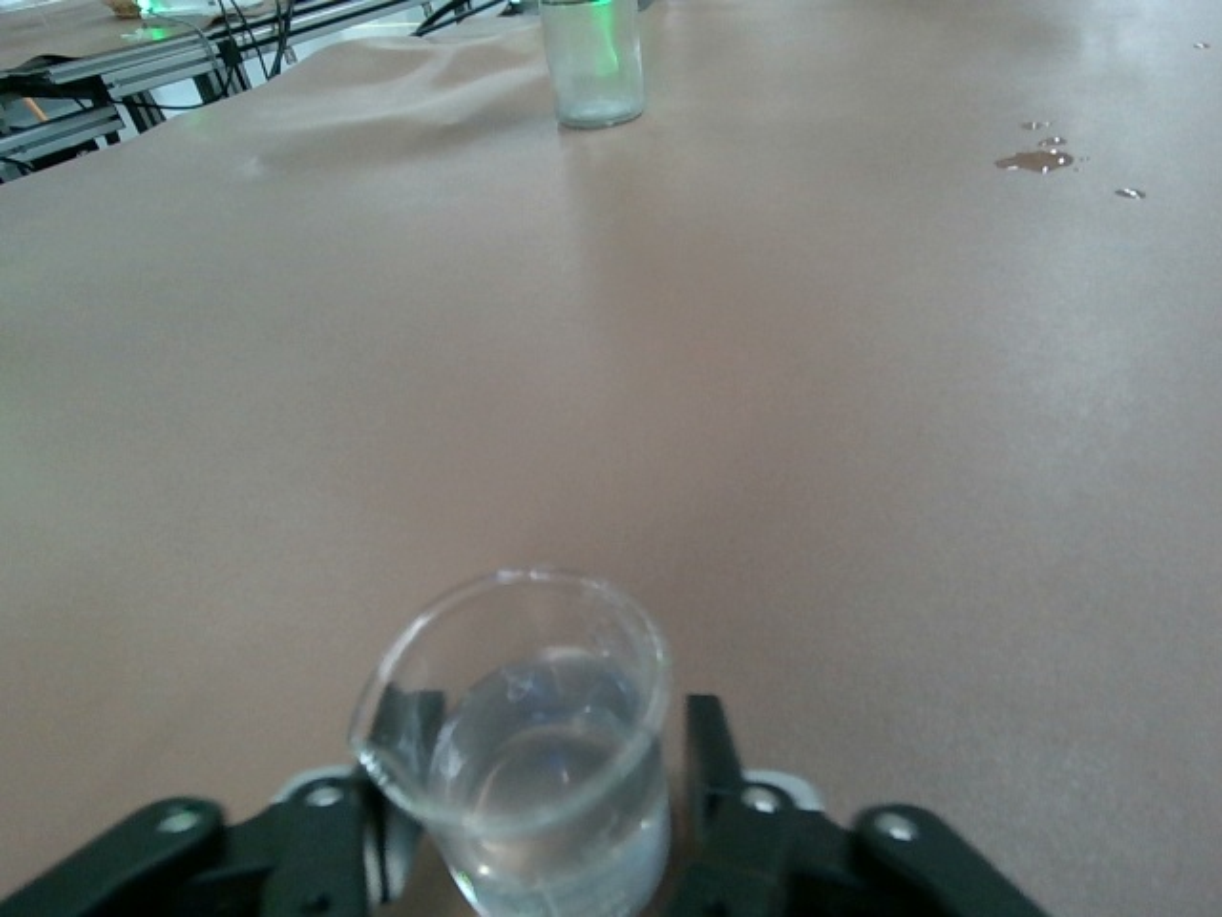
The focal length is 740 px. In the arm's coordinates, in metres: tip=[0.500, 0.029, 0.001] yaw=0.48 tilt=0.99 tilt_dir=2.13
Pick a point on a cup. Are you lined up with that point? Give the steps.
Cup: at (506, 721)
Where the gripper would land if it went straight down: (567, 730)
Gap right in the picture ≈ -0.012 m
Gap up in the picture ≈ -0.001 m
Picture right, in the arm's axes = (cos(yaw), sin(yaw)) = (cos(0.48), sin(0.48)) = (0.887, 0.462)
Picture up, in the arm's axes = (-sin(yaw), cos(yaw)) = (-0.462, 0.887)
Move = gap right * picture right + gap up * picture up = -0.012 * (0.887, 0.462) + (-0.001) * (-0.462, 0.887) = (-0.010, -0.006) m
New position = tip + move = (0.500, 0.029) + (-0.010, -0.006) = (0.490, 0.023) m
Distance to move = sqrt((-0.010)^2 + (-0.006)^2) = 0.012 m
Lined up (within 0.02 m)? 0.012 < 0.02, so yes
